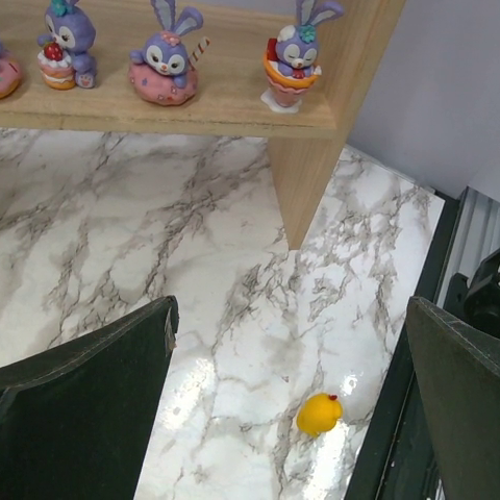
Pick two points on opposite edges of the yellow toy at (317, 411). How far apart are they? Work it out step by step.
True size ≈ 3.8 cm
Edges: (304, 403), (335, 424)
Apparent size = √((335 − 304)² + (424 − 403)²) = 37 px
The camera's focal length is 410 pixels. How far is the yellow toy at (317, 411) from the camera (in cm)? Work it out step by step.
Distance = focal length × true size ÷ apparent size = 410 × 3.8 ÷ 37 = 42.1 cm
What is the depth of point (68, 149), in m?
0.565
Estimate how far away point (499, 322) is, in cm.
44.4
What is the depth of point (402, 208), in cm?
67.1
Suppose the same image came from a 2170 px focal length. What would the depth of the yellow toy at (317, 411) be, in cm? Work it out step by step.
Distance = focal length × true size ÷ apparent size = 2170 × 3.8 ÷ 37 = 222.9 cm
